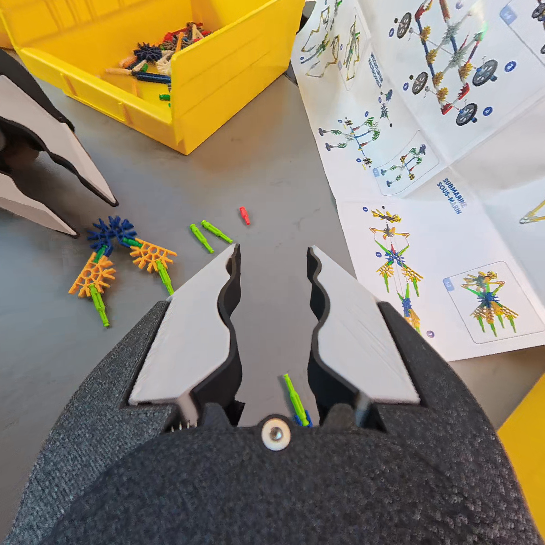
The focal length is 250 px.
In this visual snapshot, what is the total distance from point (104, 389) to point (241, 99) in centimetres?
37.5

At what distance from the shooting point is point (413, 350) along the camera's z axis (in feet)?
0.244

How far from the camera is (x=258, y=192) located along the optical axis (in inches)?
11.30

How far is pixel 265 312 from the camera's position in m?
0.222

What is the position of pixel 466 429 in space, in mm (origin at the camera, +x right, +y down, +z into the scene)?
(44, 36, 56)

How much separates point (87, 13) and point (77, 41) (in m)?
0.033

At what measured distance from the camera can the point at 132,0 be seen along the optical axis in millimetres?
340

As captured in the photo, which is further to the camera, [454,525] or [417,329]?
[417,329]

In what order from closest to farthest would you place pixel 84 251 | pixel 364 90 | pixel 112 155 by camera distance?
pixel 84 251 < pixel 112 155 < pixel 364 90

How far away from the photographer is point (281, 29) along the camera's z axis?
1.078 feet

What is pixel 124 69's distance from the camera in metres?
0.346

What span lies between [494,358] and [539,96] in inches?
8.73

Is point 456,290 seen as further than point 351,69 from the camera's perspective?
No

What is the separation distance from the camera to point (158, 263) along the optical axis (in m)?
0.221

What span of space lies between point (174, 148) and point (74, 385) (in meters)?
0.255

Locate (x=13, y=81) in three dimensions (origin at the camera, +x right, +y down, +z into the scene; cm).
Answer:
(-18.2, -13.5, 17.9)

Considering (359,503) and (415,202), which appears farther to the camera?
(415,202)

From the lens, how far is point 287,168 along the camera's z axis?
1.018ft

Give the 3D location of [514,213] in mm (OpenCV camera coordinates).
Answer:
(221, -54, 225)

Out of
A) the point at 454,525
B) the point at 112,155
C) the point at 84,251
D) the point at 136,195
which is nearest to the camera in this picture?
the point at 454,525

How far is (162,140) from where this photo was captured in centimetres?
27.1

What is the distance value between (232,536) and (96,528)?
2.2cm

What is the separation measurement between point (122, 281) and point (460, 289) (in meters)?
0.312
